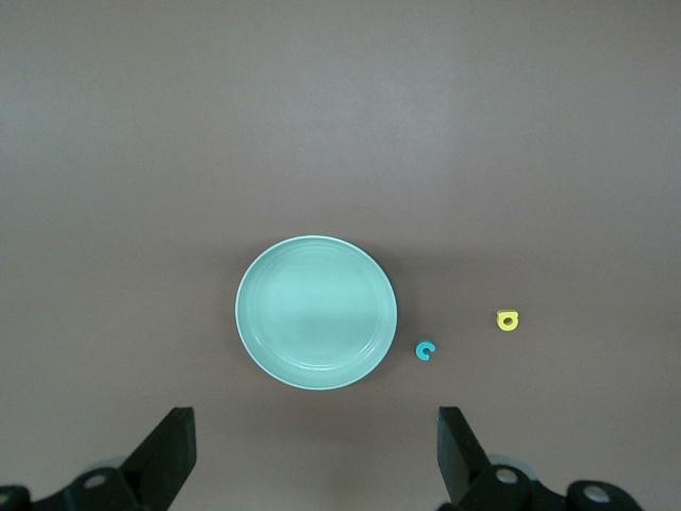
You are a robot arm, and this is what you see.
> Range to point (260, 89)? Tell me briefly.
Roughly 18.8 inches from the viewpoint.
> Range to point (180, 237)? Tell me briefly.
Roughly 20.4 inches from the viewpoint.
> Range to point (217, 413)? Tell me briefly.
Roughly 22.3 inches from the viewpoint.
> Range to point (648, 259)? Tell me briefly.
Roughly 19.4 inches from the viewpoint.
> Range to point (596, 407)? Tell me briefly.
Roughly 21.1 inches from the viewpoint.
> Range to point (471, 272)? Tell me briefly.
Roughly 20.0 inches from the viewpoint.
> please estimate depth for point (209, 203)
Tell me briefly.
Its depth is about 20.0 inches.
